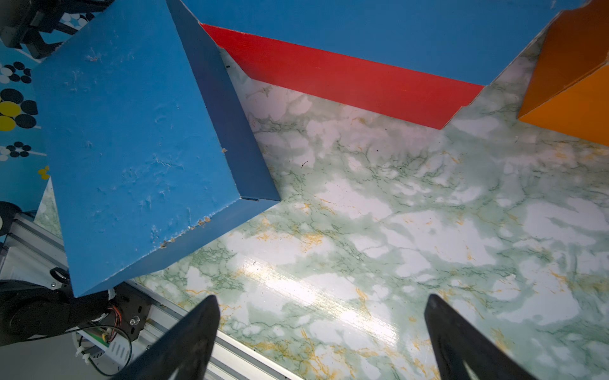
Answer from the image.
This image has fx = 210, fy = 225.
Is the orange shoebox at pixel column 565, row 104 less than 20 cm away from the gripper tips or not?

no

Do I correct left or right to get aligned with the blue shoebox at pixel column 161, row 177? Answer in a sentence.

The blue shoebox at pixel column 161, row 177 is positioned to the gripper's left.

How much does the wrist need to advance for the fingertips to be even with the blue shoebox at pixel column 161, row 177 (centimetres)? Answer in a sentence.

The gripper's remaining advance to be level with the blue shoebox at pixel column 161, row 177 is 13.8 cm.

